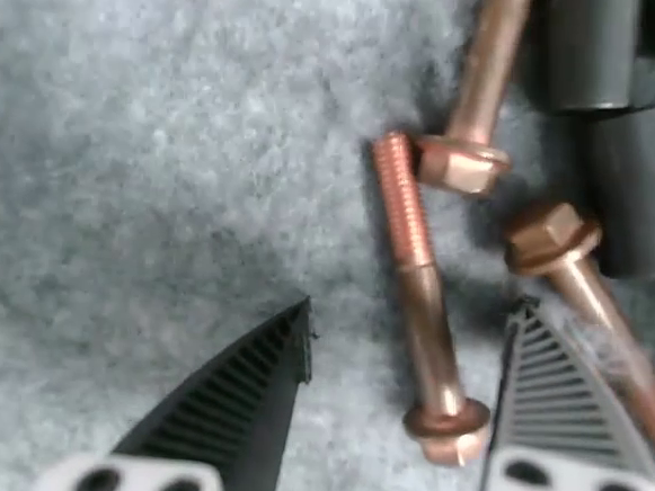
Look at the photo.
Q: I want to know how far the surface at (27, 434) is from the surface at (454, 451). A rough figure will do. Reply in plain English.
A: The distance of the surface at (27, 434) from the surface at (454, 451) is about 105 millimetres.
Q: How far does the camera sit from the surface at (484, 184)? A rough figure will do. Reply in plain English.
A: Relative to the camera, the surface at (484, 184) sits at a depth of 110 millimetres.
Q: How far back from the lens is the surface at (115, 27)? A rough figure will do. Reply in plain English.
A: From the viewpoint of this photo, the surface at (115, 27) is 118 millimetres away.
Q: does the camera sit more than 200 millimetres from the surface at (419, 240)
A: Nope.
